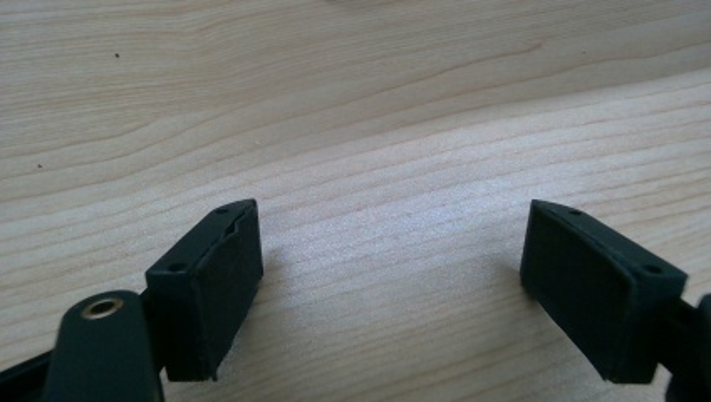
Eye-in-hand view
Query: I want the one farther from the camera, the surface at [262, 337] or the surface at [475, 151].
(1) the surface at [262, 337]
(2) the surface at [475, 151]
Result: 2
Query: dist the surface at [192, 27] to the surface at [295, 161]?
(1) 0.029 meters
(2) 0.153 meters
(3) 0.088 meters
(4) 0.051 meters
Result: 3
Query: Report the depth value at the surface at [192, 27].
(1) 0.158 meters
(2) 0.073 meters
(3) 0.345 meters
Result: 1
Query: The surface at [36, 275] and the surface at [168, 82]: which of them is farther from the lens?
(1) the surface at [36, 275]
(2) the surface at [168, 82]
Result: 2
